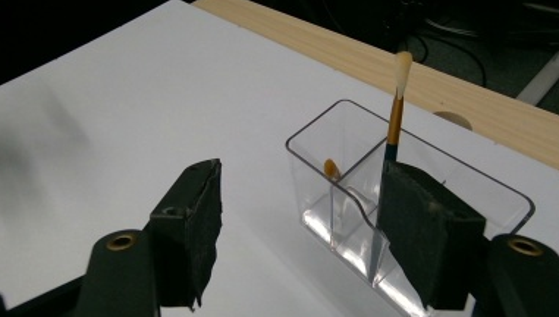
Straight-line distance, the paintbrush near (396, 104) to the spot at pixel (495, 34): 155.8 cm.
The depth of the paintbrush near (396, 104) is 19.5 cm.
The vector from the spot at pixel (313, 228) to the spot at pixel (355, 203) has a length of 10.0 cm.
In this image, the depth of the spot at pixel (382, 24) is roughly 139.3 cm.
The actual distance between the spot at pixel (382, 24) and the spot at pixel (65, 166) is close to 137.5 cm.
